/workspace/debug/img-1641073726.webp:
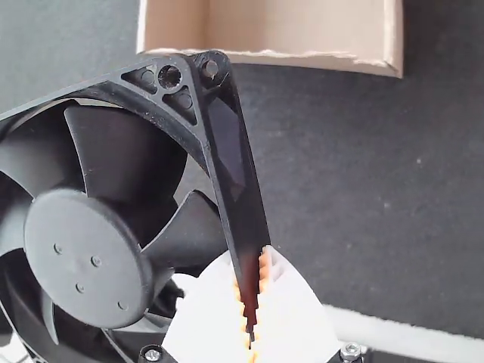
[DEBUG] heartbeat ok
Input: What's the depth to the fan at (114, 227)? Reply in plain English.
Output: The fan at (114, 227) sits about 14.0 cm away.
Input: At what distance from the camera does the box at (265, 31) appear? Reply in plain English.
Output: Maybe 32.2 cm.
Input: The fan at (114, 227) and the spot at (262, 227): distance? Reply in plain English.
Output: roughly 5.3 cm
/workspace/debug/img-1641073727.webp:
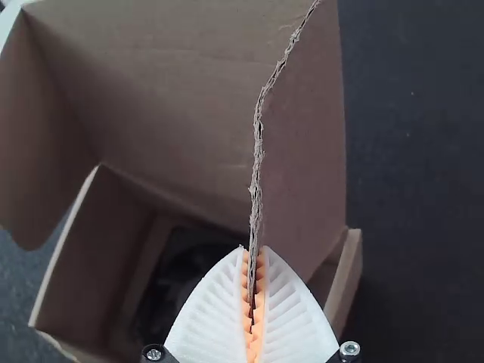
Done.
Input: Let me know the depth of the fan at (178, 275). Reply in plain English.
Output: Around 29.5 cm.
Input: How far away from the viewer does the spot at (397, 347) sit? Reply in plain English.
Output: Roughly 24.6 cm from the viewpoint.
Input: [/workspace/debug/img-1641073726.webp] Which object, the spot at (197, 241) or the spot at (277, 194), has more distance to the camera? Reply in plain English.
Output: Farther: the spot at (277, 194)
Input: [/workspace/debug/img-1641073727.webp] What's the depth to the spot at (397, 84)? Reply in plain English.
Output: Close to 34.0 cm.
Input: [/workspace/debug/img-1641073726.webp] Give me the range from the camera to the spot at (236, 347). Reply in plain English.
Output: About 10.6 cm.
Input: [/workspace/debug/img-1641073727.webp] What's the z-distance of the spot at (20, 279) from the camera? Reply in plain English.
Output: Somewhere near 34.9 cm.
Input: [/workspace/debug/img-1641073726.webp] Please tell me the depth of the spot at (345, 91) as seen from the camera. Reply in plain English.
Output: The spot at (345, 91) sits about 30.7 cm away.
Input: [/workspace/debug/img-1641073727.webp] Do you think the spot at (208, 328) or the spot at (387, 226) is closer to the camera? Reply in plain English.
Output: The spot at (208, 328) is in front.
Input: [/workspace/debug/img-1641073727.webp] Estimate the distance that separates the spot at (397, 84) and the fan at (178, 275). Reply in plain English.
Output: ~24.6 cm
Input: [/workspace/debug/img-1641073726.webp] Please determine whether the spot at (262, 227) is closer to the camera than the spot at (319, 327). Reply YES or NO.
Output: NO.
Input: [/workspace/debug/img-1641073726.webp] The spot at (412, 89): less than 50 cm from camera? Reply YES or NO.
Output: YES.
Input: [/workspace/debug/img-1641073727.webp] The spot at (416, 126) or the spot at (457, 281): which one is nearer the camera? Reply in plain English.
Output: The spot at (457, 281) is nearer the lens.
